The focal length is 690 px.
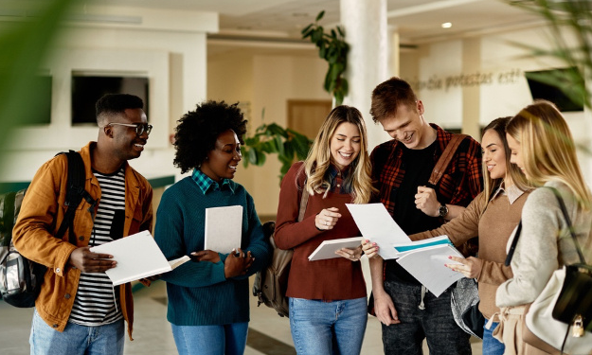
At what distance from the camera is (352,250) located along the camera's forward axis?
9.58 feet

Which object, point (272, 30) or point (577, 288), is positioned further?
point (272, 30)

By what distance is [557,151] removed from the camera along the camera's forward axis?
2.26m

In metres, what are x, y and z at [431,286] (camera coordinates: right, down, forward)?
(0.56, 0.45, 2.84)

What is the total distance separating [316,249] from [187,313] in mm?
594

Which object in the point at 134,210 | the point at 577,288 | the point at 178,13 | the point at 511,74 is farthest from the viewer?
the point at 511,74

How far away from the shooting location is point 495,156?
2.71 meters

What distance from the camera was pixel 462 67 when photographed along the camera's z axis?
15937 millimetres

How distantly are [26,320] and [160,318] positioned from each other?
1290 mm

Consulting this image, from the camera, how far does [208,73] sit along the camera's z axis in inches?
720

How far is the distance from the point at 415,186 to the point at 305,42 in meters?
13.1

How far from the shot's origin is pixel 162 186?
29.3 feet

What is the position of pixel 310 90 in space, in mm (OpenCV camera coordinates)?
(369, -2266, 17822)

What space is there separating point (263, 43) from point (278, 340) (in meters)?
10.4

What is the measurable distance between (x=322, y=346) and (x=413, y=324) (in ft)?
1.40

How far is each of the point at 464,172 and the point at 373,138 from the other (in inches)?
176

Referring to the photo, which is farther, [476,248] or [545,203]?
[476,248]

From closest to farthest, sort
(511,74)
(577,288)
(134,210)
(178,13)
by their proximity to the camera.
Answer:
1. (577,288)
2. (134,210)
3. (178,13)
4. (511,74)

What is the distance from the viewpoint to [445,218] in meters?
3.04

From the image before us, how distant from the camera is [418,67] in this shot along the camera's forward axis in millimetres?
17101

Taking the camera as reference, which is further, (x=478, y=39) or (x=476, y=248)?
(x=478, y=39)

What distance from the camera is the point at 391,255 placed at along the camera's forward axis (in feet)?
9.21

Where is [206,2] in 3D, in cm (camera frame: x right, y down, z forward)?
(-141, -274, 1070)
